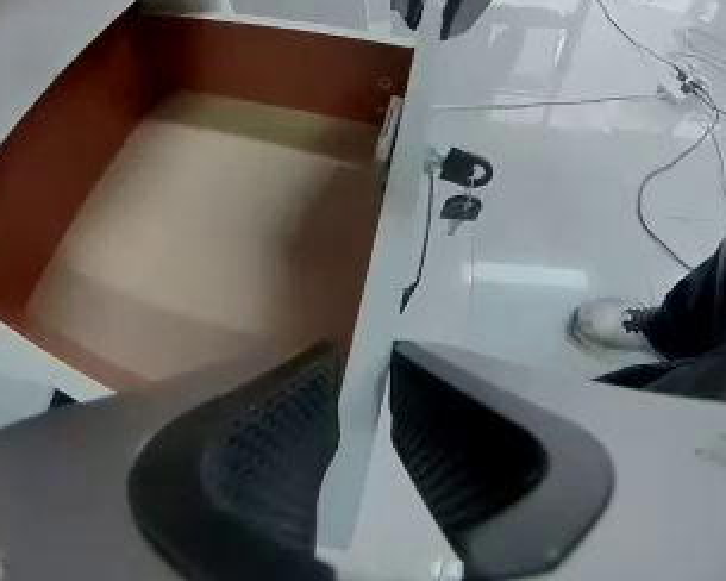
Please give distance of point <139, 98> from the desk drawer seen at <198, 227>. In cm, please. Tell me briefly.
As the crow flies, point <139, 98> to the desk drawer seen at <198, 227> is 16.4 cm.
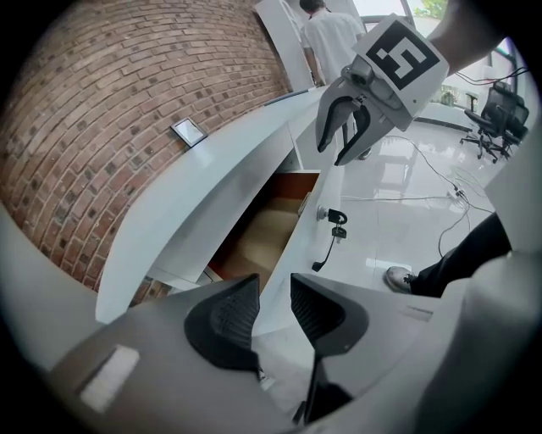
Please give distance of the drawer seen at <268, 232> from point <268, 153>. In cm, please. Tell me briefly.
As the crow flies, the drawer seen at <268, 232> to point <268, 153> is 20.4 cm.
